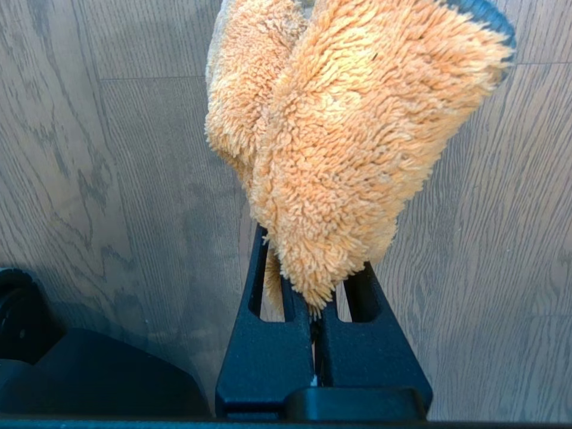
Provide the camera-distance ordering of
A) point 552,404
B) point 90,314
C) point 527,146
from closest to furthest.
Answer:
point 527,146
point 90,314
point 552,404

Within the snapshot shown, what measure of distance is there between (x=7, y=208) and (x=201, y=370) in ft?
1.09

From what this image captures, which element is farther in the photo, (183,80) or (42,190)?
(42,190)

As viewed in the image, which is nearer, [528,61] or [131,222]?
[528,61]

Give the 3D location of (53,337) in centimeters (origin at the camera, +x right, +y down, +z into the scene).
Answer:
(-31.9, 16.8, 50.4)

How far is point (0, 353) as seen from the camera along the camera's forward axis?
40.1 cm

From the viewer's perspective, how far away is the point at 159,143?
407 mm

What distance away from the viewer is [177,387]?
50.5 centimetres

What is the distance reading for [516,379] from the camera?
1.875 feet

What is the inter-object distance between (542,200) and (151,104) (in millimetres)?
453

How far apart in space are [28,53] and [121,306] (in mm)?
313

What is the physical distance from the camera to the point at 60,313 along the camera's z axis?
498mm

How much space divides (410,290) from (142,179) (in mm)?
359

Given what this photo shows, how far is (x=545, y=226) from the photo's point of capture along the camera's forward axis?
1.530ft

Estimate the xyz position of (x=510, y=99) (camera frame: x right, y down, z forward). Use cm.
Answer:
(23.2, -11.9, 40.3)

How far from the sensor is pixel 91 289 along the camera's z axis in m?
0.48

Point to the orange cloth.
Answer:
(340, 137)

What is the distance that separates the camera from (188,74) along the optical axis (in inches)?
14.89
